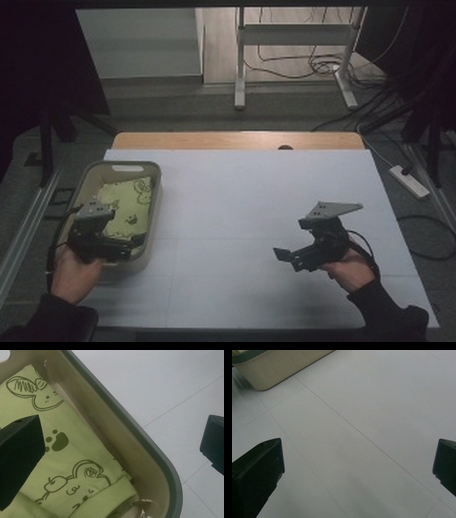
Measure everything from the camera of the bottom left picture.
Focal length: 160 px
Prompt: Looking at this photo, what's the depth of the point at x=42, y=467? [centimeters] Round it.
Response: 17 centimeters.

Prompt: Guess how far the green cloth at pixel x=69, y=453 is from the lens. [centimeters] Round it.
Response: 18 centimeters.

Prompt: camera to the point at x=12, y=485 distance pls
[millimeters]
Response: 66 millimeters.

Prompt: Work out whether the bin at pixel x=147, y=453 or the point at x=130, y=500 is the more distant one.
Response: The point at x=130, y=500.

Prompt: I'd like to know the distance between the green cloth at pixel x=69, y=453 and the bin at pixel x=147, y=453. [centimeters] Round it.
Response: 9 centimeters.

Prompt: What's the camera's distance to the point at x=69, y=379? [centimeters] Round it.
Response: 21 centimeters.

